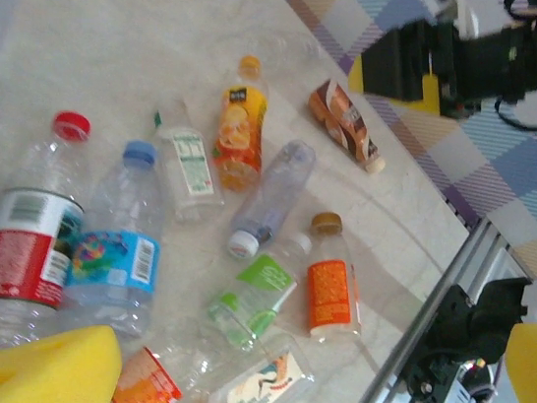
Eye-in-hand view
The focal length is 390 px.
Question: Left or right: where is the blue-labelled bottle at 112,274 relative to the jaws?
Answer: left

Question: Is the gripper currently to the right of the brown cap at 327,223, so that it must move left?
Answer: no

Question: How far does the hand have to reach forward to get level with the white cap at 243,244? No need to be exact.
Answer: 0.29 m

Question: how far is the white cap at 243,244 off the gripper centerline, left or right? No need to be exact.
Answer: 0.07 m to the left

